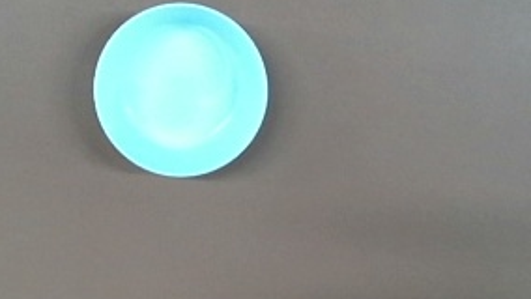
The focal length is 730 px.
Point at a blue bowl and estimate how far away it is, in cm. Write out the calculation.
Pixel: (178, 77)
Edges: (94, 90), (266, 90)
Span in pixels = 266 - 94 = 172 px
Actual span: about 12.0 cm
Distance from the camera = focal length * actual span / span in pixels = 730 * 12.0 / 172 = 50.9 cm
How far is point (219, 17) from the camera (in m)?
0.50
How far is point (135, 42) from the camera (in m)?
0.51
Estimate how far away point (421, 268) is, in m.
0.57
